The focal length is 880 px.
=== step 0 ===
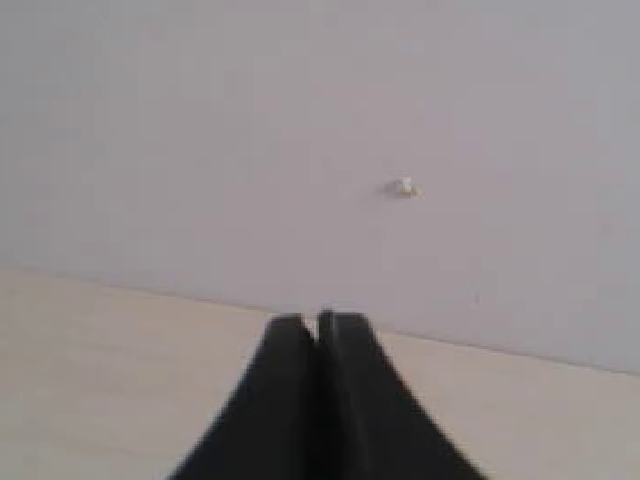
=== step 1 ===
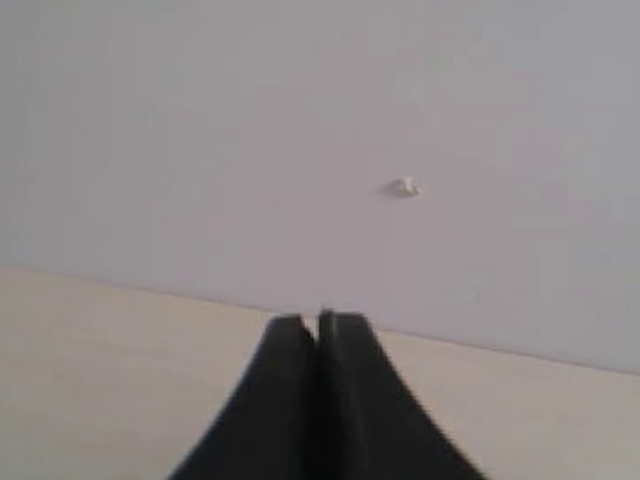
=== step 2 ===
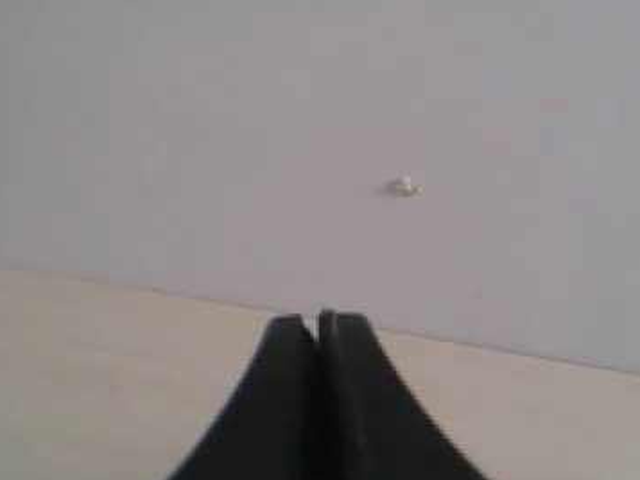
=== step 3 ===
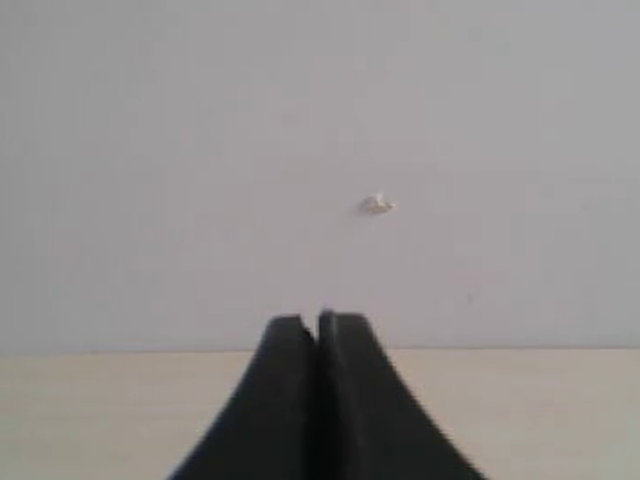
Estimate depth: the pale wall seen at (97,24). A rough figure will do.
The depth is 644 mm.
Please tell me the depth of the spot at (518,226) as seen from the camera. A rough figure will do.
739 mm.
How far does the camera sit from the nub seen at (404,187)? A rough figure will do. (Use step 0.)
The depth is 715 mm.
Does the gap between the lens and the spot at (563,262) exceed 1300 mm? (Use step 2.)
Nope
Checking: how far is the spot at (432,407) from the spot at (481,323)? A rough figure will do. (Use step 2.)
Somewhere around 132 mm.
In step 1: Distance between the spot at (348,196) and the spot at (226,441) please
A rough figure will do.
~632 mm
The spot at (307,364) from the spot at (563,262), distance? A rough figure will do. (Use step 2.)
Roughly 679 mm in a straight line.
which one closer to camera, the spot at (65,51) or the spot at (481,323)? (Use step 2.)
Closer: the spot at (65,51)
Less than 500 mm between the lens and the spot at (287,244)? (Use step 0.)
Nope
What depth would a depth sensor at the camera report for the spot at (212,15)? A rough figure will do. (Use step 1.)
That's 652 mm.
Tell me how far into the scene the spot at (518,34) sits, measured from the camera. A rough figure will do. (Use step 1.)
671 mm, roughly.
